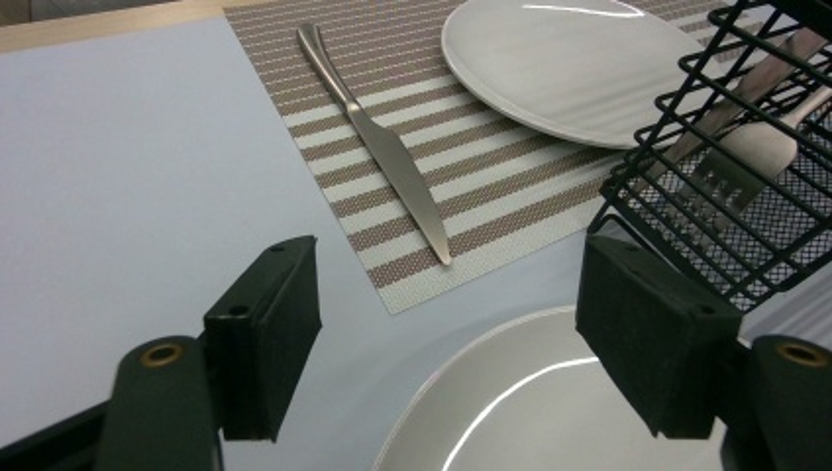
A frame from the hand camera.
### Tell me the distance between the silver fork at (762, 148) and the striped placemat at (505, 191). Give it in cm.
roughly 11.4 centimetres

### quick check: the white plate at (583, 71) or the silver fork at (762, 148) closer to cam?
the silver fork

